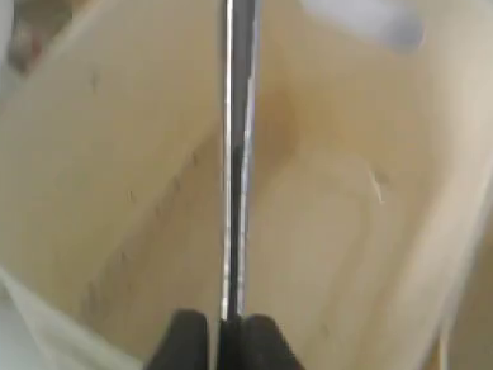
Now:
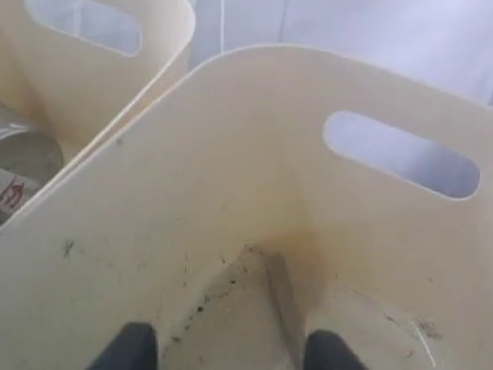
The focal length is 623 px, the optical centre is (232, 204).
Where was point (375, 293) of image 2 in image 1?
[340, 148]
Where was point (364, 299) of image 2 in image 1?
[330, 154]
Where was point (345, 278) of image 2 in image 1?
[315, 136]
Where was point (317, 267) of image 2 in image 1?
[292, 128]
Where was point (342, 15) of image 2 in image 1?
out of view
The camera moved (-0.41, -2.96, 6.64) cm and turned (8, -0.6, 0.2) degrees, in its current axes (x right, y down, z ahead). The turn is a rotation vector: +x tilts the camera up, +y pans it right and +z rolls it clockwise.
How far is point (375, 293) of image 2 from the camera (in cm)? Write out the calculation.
In image 1: (340, 148)
Lens distortion: small
With the camera's turn undone = (340, 148) rotated by (-8, 0.6, -0.2) degrees = (346, 235)
Parallax in y = 235 - 293 = -58 px
Pixels from centre = 235 - 204 = 31 px
Depth = (focal length * move down - pixels from centre * move ahead) / parallax = (623 * (-2.96) - 31 * 6.64) / (-58) = (-1844.08 - 205.84) / (-58) = -2049.92 / (-58) = 35.3 cm
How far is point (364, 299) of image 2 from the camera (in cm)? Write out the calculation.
In image 1: (330, 154)
Lens distortion: small
With the camera's turn undone = (330, 154) rotated by (-8, 0.6, -0.2) degrees = (337, 241)
Parallax in y = 241 - 299 = -58 px
Pixels from centre = 241 - 204 = 37 px
Depth = (focal length * move down - pixels from centre * move ahead) / parallax = (623 * (-2.96) - 37 * 6.64) / (-58) = (-1844.08 - 245.68) / (-58) = -2089.76 / (-58) = 36.0 cm
